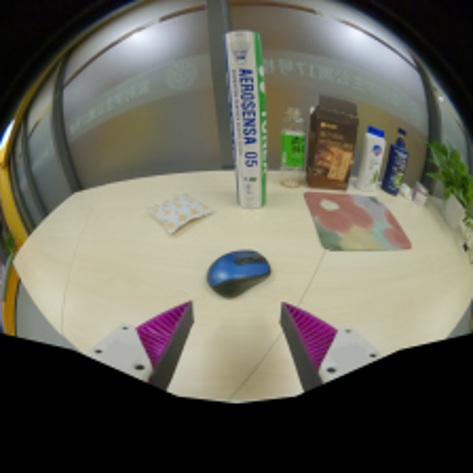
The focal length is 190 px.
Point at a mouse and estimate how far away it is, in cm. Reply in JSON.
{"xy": [233, 273], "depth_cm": 23.8}
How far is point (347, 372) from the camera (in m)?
0.054
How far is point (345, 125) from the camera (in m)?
0.324
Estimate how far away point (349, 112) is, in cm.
30.1
